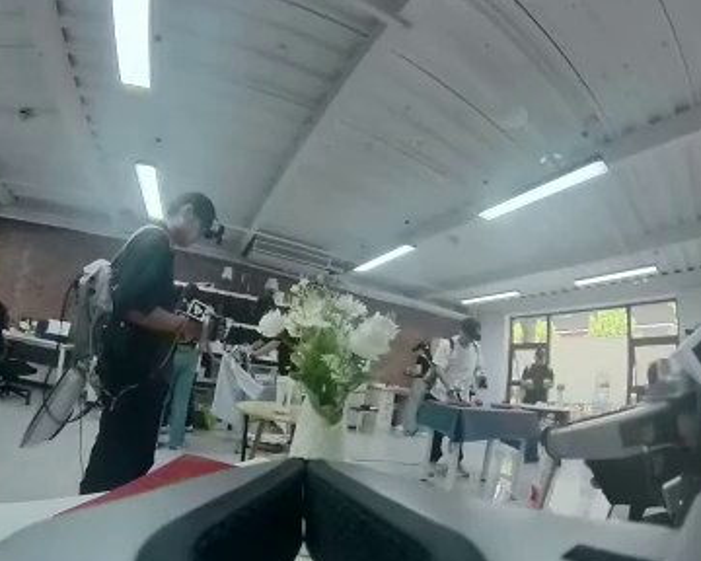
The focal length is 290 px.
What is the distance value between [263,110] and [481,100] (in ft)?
5.38

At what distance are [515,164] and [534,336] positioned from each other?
11.032 feet

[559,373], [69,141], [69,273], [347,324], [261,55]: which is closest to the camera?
[347,324]

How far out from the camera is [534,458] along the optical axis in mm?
3242

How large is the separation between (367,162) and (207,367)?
10.280ft

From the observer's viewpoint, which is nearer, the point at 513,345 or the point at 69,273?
the point at 69,273

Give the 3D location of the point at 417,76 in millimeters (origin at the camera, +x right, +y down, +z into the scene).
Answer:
(491, -1387, 1861)

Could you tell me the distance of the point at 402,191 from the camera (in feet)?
10.50

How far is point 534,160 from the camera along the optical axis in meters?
2.47

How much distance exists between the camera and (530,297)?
4788 mm

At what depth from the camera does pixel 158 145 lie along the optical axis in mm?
2442

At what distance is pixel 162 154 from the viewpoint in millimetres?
2583

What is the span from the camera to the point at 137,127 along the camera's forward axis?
2169 mm

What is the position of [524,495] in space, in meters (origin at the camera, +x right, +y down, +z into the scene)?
(1.707, 1.903, 2.170)

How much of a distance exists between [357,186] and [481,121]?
1392 mm

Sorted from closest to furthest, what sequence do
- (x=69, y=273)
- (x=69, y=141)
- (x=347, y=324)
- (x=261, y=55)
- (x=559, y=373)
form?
(x=347, y=324) → (x=261, y=55) → (x=69, y=141) → (x=69, y=273) → (x=559, y=373)

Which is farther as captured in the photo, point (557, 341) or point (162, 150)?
point (557, 341)

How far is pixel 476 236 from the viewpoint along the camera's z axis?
391.8 cm

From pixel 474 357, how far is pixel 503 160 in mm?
1896

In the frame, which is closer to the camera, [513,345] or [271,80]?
[271,80]

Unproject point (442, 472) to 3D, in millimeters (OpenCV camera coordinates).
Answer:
(995, 1879, 2577)

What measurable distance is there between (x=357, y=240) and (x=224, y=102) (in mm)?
2741

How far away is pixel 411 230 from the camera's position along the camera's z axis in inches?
157.73
